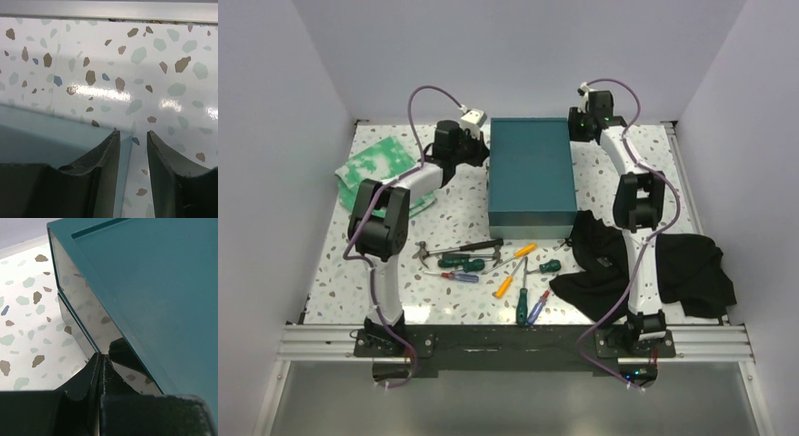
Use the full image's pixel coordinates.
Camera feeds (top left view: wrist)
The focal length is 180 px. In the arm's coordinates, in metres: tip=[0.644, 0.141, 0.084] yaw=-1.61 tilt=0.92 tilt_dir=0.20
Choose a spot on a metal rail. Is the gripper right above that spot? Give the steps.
Metal rail: at (130, 11)
Going straight down, the gripper lands at: (148, 127)
Error right in the image ≈ -0.022 m
Error up in the image ≈ 0.140 m
Image right, in the arm's axes = (cos(yaw), sin(yaw)) = (cos(-1.61), sin(-1.61)) = (-0.039, -0.999)
Image up, in the arm's axes = (-sin(yaw), cos(yaw)) = (0.999, -0.039)
Move = error right × image right + error up × image up = -0.022 × (-0.039, -0.999) + 0.140 × (0.999, -0.039) = (0.141, 0.017) m
Goal = tip + move = (0.644, 0.141) + (0.141, 0.017) = (0.785, 0.158) m
Length of the move = √(0.141² + 0.017²) = 0.142 m
Lined up (within 0.02 m)? 0.142 ≥ 0.02, so no
